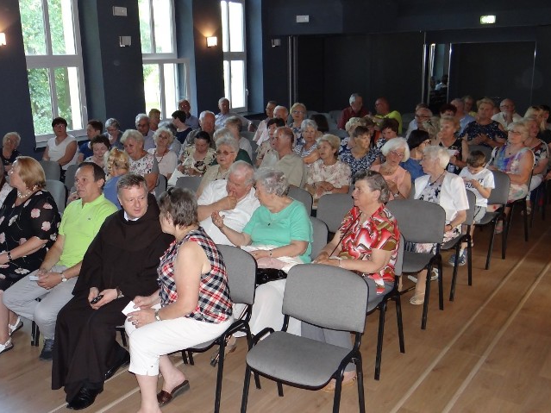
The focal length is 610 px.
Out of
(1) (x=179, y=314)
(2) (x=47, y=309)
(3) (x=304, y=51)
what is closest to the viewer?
(1) (x=179, y=314)

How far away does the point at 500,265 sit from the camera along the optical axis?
5.95 meters

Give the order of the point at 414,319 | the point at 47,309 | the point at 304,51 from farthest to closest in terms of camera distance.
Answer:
the point at 304,51 → the point at 414,319 → the point at 47,309

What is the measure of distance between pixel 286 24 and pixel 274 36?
15.0 inches

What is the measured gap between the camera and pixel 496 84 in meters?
12.6

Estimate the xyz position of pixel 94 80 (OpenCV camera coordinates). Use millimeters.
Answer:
(-2967, -2064, 9795)

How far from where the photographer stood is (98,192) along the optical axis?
13.8 ft

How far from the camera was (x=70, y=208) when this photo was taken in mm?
4234

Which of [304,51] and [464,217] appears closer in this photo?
[464,217]

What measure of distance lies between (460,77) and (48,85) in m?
8.19

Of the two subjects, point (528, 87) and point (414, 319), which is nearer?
point (414, 319)

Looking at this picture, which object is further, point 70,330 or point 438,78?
point 438,78

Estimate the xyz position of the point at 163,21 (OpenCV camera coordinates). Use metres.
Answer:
(-2.11, -3.49, 11.33)

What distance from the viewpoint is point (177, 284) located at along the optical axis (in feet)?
10.2

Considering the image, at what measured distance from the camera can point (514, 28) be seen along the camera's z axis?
39.3ft

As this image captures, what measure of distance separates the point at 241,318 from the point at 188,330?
0.57 meters

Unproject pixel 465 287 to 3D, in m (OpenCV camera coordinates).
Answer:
(1.65, 0.71, 5.39)

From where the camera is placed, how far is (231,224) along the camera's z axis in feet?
14.6

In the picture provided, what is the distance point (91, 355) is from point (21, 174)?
1480 millimetres

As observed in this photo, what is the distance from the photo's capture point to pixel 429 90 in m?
12.9

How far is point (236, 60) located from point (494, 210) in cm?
830

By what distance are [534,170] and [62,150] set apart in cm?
595

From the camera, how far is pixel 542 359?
13.5 feet
